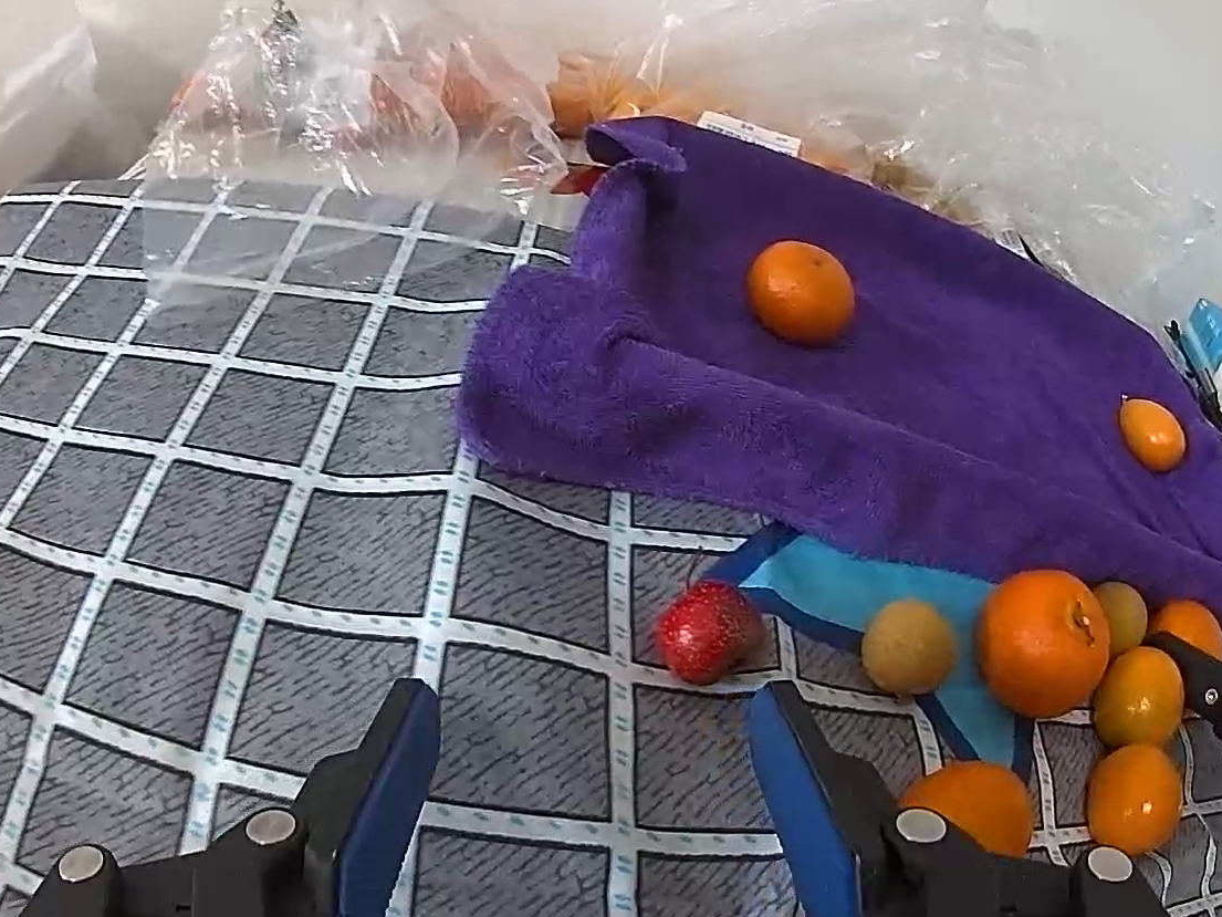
**Question:** Distance, the purple towel seen at x=829, y=448 to the red strawberry seen at x=707, y=628?
**Answer:** Around 2.4 inches.

**Question:** Before I do anything, I need to know how wide the red strawberry seen at x=707, y=628 is.
**Answer:** That'd be about 0.9 inches.

**Question:** Give me the range from the camera to the grey checked sheet seen at x=105, y=569.
**Answer:** Approximately 5.2 inches.

**Question:** the depth at the red strawberry seen at x=707, y=628?
**Answer:** Roughly 5.6 inches.

**Question:** Depth to the purple towel seen at x=829, y=448, please.
**Answer:** That's 6.6 inches.

